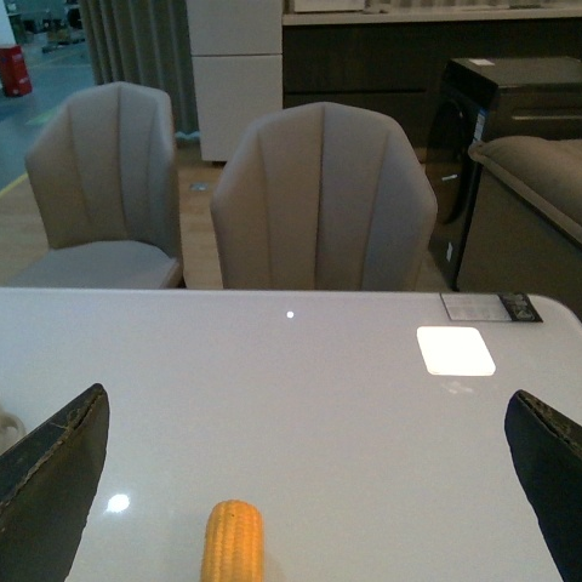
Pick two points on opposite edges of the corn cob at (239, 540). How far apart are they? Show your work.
True size ≈ 4.6 cm
Opposite edges: (205, 540), (263, 540)
Size in pixels = 263 - 205 = 58 px
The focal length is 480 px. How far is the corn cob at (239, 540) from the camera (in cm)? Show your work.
Depth = focal length × true size / size in pixels = 480 × 4.6 / 58 = 38.1 cm
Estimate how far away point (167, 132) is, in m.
1.227
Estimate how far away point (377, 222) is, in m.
1.009
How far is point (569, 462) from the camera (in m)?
0.081
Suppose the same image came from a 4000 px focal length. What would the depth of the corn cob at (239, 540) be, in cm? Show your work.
Depth = focal length × true size / size in pixels = 4000 × 4.6 / 58 = 317.2 cm
